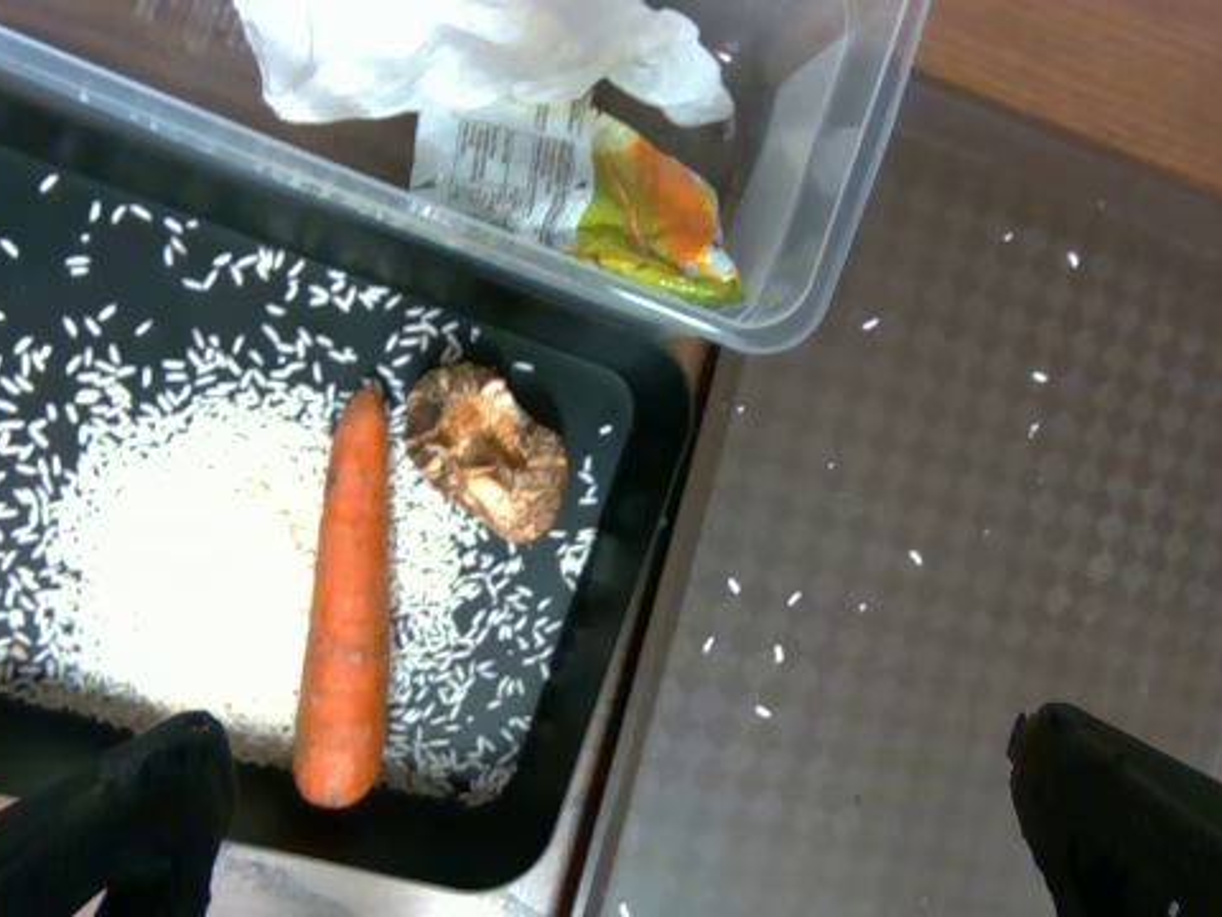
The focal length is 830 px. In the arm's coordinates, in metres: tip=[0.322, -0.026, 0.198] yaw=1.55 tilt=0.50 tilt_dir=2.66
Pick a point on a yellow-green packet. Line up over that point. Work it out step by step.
Yellow-green packet: at (632, 207)
Spot straight below the gripper: (483, 545)
Gap right in the image ≈ 0.042 m
Gap up in the image ≈ 0.110 m
Image right, in the arm's axes = (cos(yaw), sin(yaw)) = (cos(1.55), sin(1.55)) = (0.021, 1.000)
Image up, in the arm's axes = (-sin(yaw), cos(yaw)) = (-1.000, 0.021)
Move = gap right × image right + gap up × image up = 0.042 × (0.021, 1.000) + 0.110 × (-1.000, 0.021) = (-0.109, 0.044) m
New position = tip + move = (0.322, -0.026) + (-0.109, 0.044) = (0.213, 0.018) m
Distance to move = √((-0.109)² + 0.044²) = 0.118 m
Lined up to begin with (within 0.02 m)? 0.118 ≥ 0.02, so no
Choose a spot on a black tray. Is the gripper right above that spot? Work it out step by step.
Black tray: at (599, 668)
Spot straight below the gripper: (483, 545)
Gap right in the image ≈ 0.041 m
Gap up in the image ≈ -0.043 m
Image right, in the arm's axes = (cos(yaw), sin(yaw)) = (cos(1.55), sin(1.55)) = (0.021, 1.000)
Image up, in the arm's axes = (-sin(yaw), cos(yaw)) = (-1.000, 0.021)
Move = gap right × image right + gap up × image up = 0.041 × (0.021, 1.000) + (-0.043) × (-1.000, 0.021) = (0.044, 0.040) m
New position = tip + move = (0.322, -0.026) + (0.044, 0.040) = (0.366, 0.014) m
Distance to move = √(0.044² + 0.040²) = 0.059 m
Lined up (within 0.02 m)? 0.059 ≥ 0.02, so no
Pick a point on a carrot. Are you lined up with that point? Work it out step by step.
Carrot: at (342, 599)
Spot straight below the gripper: (483, 545)
Gap right in the image ≈ -0.046 m
Gap up in the image ≈ -0.015 m
Image right, in the arm's axes = (cos(yaw), sin(yaw)) = (cos(1.55), sin(1.55)) = (0.021, 1.000)
Image up, in the arm's axes = (-sin(yaw), cos(yaw)) = (-1.000, 0.021)
Move = gap right × image right + gap up × image up = -0.046 × (0.021, 1.000) + (-0.015) × (-1.000, 0.021) = (0.014, -0.046) m
New position = tip + move = (0.322, -0.026) + (0.014, -0.046) = (0.336, -0.072) m
Distance to move = √(0.014² + (-0.046)²) = 0.048 m
Lined up (within 0.02 m)? 0.048 ≥ 0.02, so no
